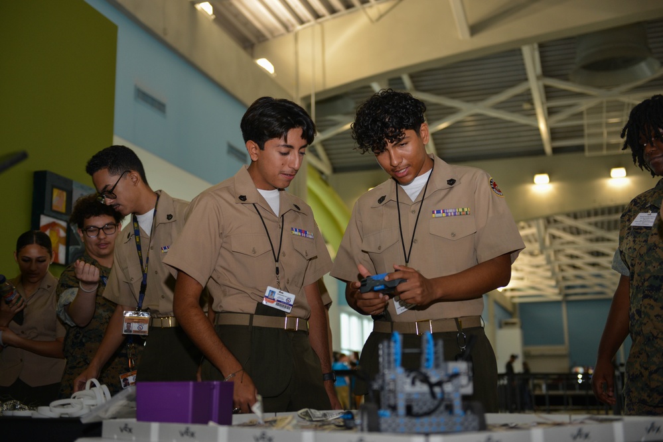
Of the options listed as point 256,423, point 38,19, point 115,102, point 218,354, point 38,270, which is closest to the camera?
point 256,423

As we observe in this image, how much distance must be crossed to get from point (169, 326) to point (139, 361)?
217 millimetres

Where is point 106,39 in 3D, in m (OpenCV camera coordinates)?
(-1.95, -1.58, 5.81)

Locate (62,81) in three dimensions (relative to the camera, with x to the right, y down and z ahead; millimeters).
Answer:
(-2076, -1074, 5164)

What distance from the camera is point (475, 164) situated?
45.2ft

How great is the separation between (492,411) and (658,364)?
0.70 metres

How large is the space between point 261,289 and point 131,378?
1.03 m

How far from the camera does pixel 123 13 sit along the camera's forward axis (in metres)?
6.24

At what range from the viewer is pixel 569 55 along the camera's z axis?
35.2 feet

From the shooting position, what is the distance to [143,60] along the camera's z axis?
21.3 ft

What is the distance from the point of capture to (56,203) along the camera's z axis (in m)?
4.88

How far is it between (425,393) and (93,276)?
2.33 metres

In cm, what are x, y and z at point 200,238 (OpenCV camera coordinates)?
(-46, 6, 235)

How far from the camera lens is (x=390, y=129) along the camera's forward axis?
2367 millimetres

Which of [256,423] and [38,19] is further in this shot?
[38,19]

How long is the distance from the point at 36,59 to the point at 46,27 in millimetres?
298

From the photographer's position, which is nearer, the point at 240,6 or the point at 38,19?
the point at 38,19

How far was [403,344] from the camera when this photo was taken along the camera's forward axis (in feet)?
7.64

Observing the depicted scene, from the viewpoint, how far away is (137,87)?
248 inches

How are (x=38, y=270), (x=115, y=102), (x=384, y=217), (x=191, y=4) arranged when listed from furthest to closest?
(x=191, y=4), (x=115, y=102), (x=38, y=270), (x=384, y=217)

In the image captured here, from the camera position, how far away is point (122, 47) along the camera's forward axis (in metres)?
6.13

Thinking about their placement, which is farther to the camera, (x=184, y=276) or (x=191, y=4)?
(x=191, y=4)

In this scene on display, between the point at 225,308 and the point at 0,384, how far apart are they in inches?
80.1
